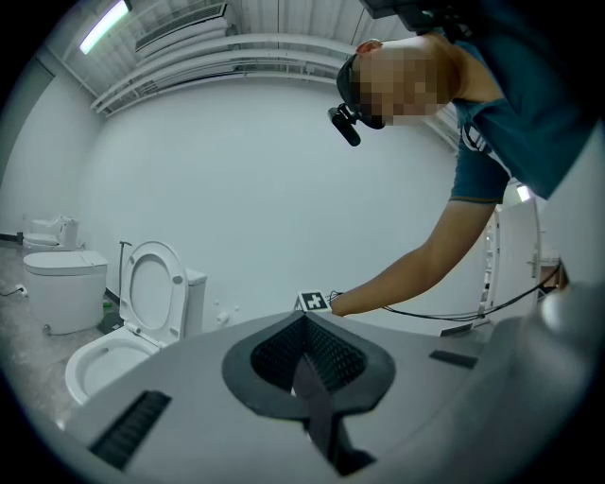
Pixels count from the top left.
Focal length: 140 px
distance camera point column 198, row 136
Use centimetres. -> roughly 89.2 centimetres
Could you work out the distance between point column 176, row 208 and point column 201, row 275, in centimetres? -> roughly 72.3 centimetres
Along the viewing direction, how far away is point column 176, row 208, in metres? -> roughly 0.846 metres
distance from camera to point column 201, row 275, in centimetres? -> roughly 52.5 centimetres
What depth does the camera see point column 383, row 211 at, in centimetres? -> roughly 97.3 centimetres
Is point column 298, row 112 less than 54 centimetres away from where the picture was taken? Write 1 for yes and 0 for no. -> 0
